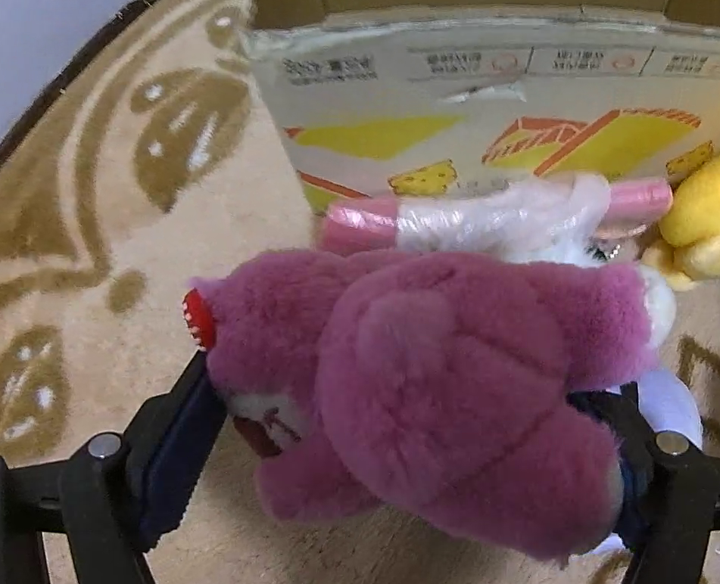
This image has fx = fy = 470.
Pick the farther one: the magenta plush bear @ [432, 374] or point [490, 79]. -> point [490, 79]
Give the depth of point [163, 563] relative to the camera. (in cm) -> 16.4cm
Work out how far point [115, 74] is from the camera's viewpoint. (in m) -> 0.286m
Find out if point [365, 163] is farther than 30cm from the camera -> no
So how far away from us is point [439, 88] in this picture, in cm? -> 12.9cm
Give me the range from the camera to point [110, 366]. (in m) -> 0.193m
